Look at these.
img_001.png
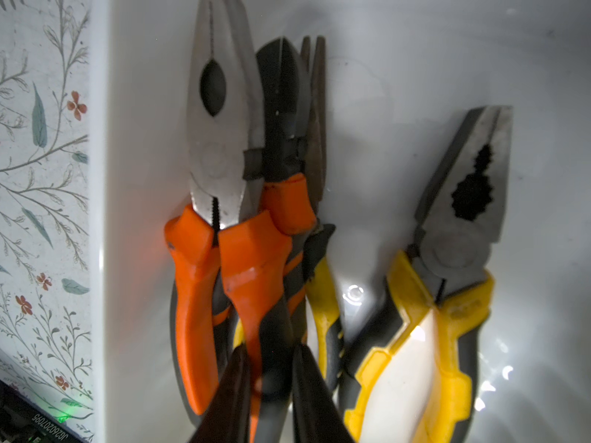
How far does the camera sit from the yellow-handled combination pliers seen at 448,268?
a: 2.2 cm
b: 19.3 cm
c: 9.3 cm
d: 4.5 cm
c
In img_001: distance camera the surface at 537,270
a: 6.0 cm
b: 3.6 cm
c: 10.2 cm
c
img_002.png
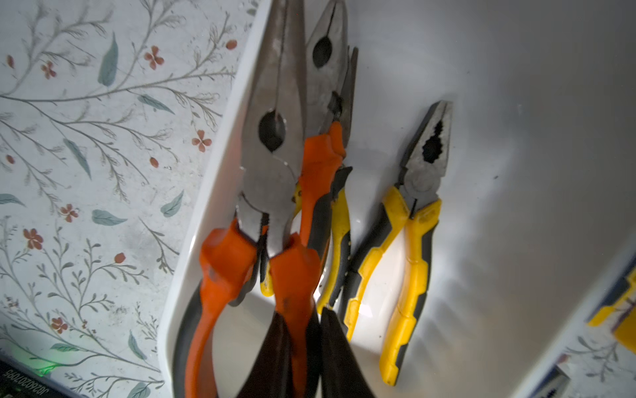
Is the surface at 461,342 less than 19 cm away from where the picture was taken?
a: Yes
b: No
a
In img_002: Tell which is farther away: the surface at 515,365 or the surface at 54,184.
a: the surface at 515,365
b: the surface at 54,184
b
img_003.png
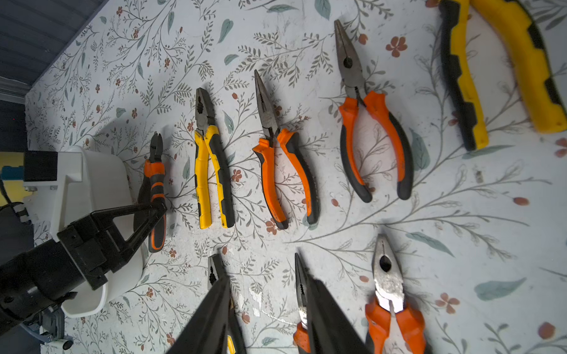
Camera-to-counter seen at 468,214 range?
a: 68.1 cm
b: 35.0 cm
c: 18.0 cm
c
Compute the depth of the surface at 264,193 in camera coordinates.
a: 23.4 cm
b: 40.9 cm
a
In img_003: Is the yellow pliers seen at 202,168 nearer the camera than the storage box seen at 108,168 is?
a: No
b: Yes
b
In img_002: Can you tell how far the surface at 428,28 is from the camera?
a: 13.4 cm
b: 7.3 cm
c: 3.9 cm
a
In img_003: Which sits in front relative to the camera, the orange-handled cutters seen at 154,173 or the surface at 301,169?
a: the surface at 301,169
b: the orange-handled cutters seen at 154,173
a
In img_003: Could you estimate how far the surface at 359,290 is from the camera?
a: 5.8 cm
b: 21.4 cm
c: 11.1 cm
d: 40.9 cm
b
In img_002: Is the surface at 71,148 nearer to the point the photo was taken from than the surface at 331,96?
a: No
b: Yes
a
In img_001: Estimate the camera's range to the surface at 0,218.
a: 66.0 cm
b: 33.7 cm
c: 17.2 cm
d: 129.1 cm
c
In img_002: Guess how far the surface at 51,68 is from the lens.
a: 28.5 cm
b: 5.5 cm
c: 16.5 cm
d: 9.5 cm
c
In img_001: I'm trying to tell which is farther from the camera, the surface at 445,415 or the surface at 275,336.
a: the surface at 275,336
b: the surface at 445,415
b
